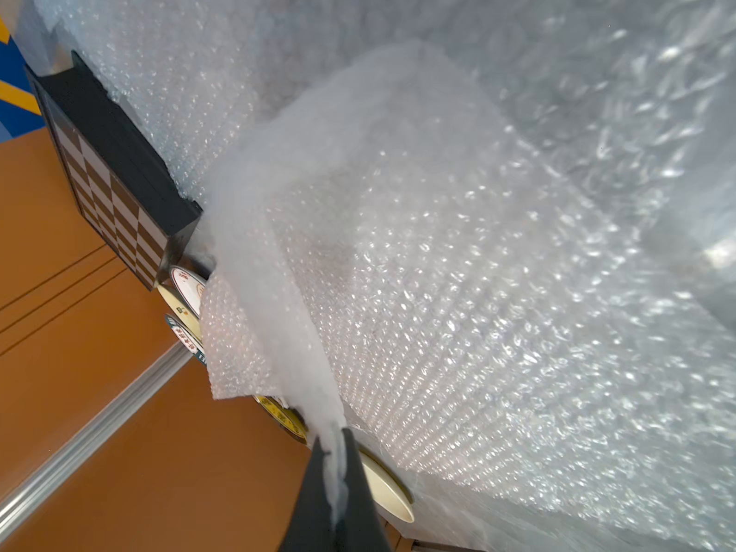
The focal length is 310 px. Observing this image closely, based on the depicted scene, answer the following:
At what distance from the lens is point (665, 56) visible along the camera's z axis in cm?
8.2

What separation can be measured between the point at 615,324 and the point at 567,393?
5.2cm

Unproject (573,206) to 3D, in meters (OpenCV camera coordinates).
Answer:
(0.069, -0.022, 0.113)

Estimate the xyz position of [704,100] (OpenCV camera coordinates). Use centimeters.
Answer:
(8.1, -4.0, 8.4)

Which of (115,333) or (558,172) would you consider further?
(115,333)

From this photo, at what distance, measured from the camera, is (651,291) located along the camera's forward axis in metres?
0.118

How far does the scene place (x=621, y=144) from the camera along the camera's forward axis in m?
0.097

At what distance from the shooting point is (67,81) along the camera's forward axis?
229 millimetres

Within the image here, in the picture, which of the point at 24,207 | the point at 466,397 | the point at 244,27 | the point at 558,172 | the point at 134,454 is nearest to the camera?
the point at 558,172

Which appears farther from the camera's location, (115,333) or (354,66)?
(115,333)

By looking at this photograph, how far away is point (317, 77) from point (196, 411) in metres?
0.880

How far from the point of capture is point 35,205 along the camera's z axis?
0.393 metres

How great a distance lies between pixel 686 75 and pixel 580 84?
0.068 ft

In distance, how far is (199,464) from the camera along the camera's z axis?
720 millimetres

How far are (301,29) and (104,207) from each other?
13.60 inches

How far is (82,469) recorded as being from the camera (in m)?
0.670

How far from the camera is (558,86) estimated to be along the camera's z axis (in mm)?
96

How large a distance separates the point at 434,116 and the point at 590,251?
0.071 metres

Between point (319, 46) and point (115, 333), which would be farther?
point (115, 333)

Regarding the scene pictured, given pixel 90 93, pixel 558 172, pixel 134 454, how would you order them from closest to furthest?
1. pixel 558 172
2. pixel 90 93
3. pixel 134 454

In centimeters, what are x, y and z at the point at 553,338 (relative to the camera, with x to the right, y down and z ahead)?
(8.2, 2.6, 15.1)

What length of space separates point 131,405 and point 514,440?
897mm

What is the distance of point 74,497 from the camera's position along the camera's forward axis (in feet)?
2.101
